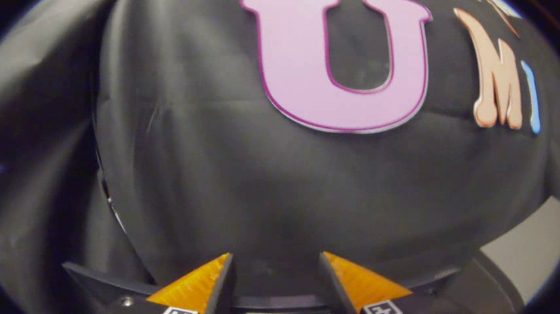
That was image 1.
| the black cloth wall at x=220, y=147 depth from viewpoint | 286 millimeters. |
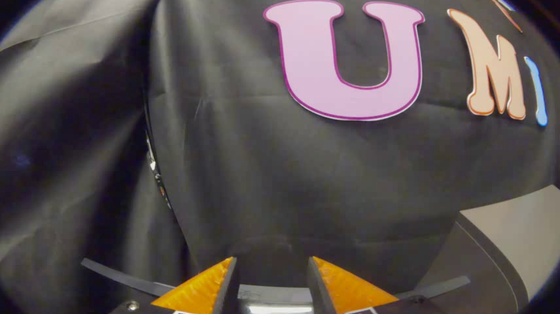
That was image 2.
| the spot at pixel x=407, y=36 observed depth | 219 millimeters. |
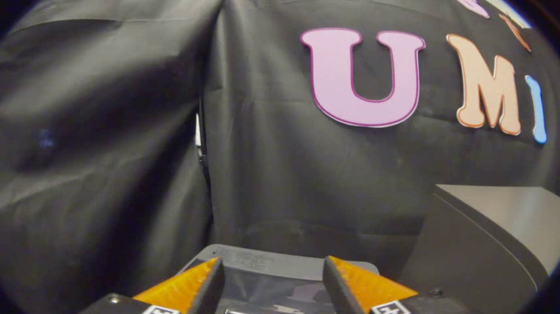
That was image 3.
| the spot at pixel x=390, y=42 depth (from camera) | 283 millimeters. |
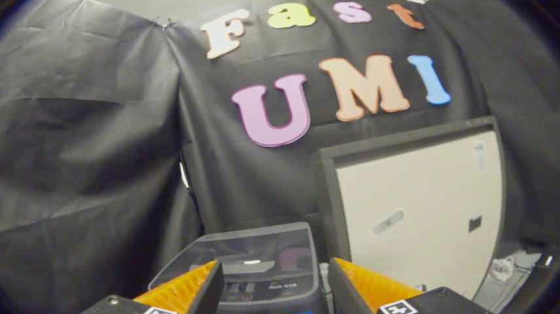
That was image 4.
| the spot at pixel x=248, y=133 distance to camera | 643 millimeters. |
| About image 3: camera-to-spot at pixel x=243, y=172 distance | 370 millimeters. |
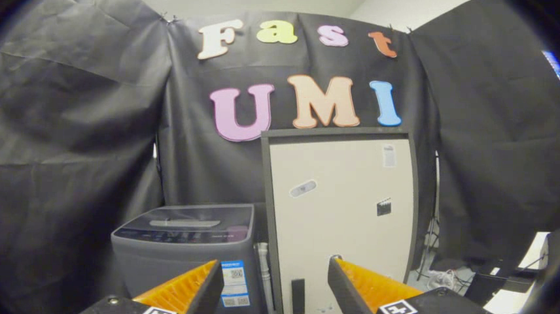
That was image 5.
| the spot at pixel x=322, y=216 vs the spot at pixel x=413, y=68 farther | The spot at pixel x=413, y=68. |
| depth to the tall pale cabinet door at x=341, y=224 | 332 millimeters. |
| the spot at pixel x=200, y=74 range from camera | 876 millimeters. |
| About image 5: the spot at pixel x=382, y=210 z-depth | 345 millimeters. |
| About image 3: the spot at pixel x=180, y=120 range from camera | 349 millimeters. |
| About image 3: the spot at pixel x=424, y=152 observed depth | 311 millimeters. |
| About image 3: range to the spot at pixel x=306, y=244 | 375 millimeters. |
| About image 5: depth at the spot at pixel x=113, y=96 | 555 millimeters. |
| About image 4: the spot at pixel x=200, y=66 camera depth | 657 millimeters. |
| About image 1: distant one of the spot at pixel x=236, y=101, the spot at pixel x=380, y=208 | The spot at pixel x=380, y=208. |
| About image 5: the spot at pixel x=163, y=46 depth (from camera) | 805 millimeters. |
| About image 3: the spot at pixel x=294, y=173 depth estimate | 361 millimeters. |
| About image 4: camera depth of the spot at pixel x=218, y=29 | 651 millimeters. |
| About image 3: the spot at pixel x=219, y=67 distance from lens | 332 millimeters. |
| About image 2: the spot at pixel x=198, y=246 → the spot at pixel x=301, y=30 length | 433 millimeters. |
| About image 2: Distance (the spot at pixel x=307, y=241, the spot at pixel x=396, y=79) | 321 millimeters. |
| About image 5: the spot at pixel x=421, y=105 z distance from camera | 965 millimeters. |
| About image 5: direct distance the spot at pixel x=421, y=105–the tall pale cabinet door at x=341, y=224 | 1041 millimeters. |
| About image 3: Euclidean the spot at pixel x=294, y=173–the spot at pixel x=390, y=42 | 321 millimeters. |
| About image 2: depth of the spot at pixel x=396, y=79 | 248 millimeters. |
